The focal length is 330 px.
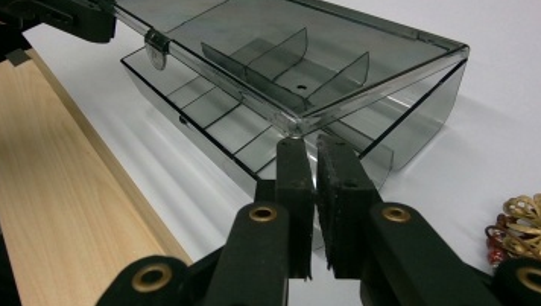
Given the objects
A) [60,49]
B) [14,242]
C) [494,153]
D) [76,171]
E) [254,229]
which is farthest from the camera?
[60,49]

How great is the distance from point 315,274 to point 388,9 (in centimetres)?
24.6

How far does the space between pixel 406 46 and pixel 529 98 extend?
89 millimetres

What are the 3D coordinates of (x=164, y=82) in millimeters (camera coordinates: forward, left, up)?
(258, 82, 55)

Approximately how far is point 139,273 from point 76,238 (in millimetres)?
195

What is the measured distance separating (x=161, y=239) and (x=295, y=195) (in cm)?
15.2

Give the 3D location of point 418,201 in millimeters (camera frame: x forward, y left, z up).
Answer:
(165, -75, -25)

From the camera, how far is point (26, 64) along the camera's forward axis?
406mm

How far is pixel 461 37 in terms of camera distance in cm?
24.5

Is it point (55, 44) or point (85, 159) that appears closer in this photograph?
point (85, 159)

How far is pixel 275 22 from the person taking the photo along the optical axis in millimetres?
213

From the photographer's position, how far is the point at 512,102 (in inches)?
7.64

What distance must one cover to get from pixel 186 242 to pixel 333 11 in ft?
0.547

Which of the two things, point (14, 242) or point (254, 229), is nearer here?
point (254, 229)

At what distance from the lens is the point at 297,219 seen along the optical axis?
0.239ft

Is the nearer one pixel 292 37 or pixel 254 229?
pixel 254 229

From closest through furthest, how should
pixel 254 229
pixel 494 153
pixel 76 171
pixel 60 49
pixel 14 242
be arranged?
pixel 254 229 → pixel 494 153 → pixel 14 242 → pixel 76 171 → pixel 60 49

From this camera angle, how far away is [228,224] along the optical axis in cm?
17.9

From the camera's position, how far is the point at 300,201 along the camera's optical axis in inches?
2.84

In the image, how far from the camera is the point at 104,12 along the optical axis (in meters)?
0.205

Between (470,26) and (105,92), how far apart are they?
0.309 metres

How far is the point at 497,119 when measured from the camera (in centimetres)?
18.8

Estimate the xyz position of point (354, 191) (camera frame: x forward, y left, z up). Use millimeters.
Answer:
(71, -18, -8)
